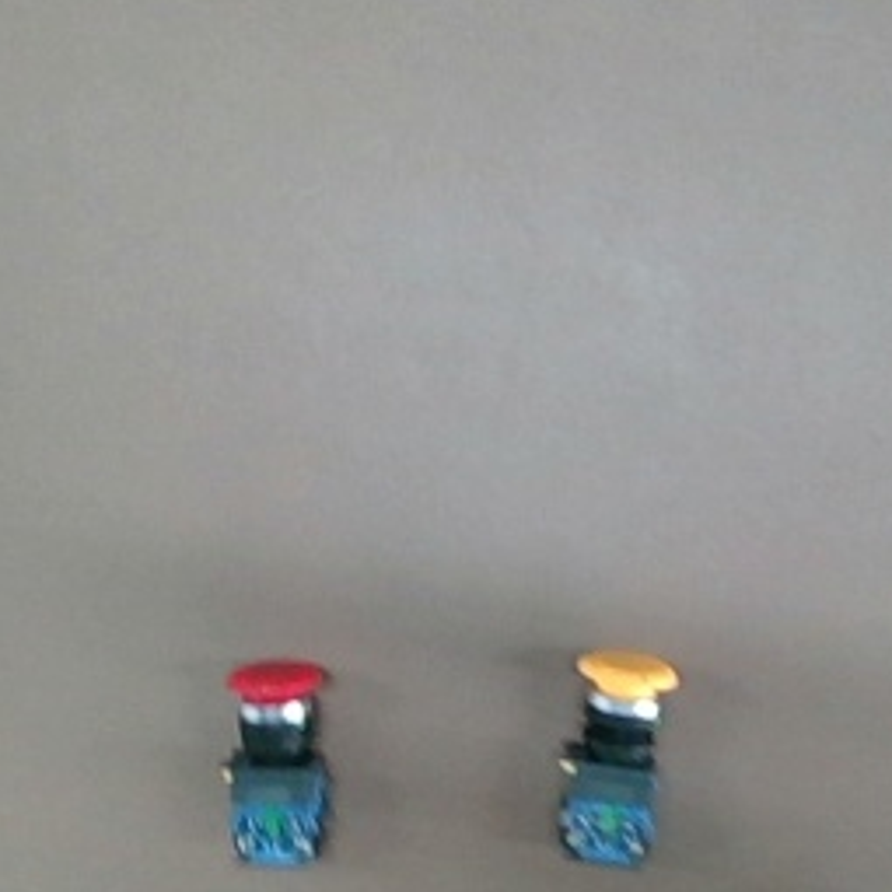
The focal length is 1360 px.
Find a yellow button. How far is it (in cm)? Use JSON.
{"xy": [624, 673], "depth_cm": 52.7}
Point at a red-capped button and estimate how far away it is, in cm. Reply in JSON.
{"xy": [267, 680], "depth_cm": 53.8}
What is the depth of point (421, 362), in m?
0.553
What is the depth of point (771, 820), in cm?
55.1
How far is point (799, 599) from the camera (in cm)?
54.6
